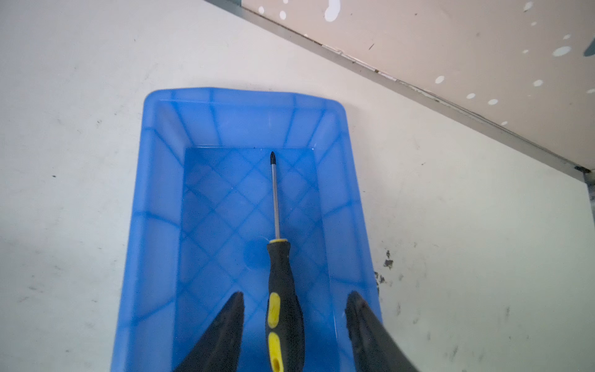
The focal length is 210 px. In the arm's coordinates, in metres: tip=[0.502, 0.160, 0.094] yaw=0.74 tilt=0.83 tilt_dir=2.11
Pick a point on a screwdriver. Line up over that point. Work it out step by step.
Screwdriver: at (286, 345)
Where the gripper would land: (277, 288)
Offset right in the picture: about 0.006 m
Offset up in the picture: about -0.032 m
Picture right, in the arm's axes = (cos(yaw), sin(yaw)) = (cos(0.74), sin(0.74)) = (0.738, 0.674)
Picture up, in the arm's axes = (-sin(yaw), cos(yaw)) = (-0.674, 0.738)
Move = offset right * picture right + offset up * picture up = 0.006 * (0.738, 0.674) + (-0.032) * (-0.674, 0.738) = (0.026, -0.020) m
Goal = tip + move = (0.502, 0.160) + (0.026, -0.020) = (0.528, 0.140) m
Distance to move = sqrt(0.026^2 + (-0.020)^2) = 0.033 m
Lined up already (within 0.02 m)? 0.033 >= 0.02, so no
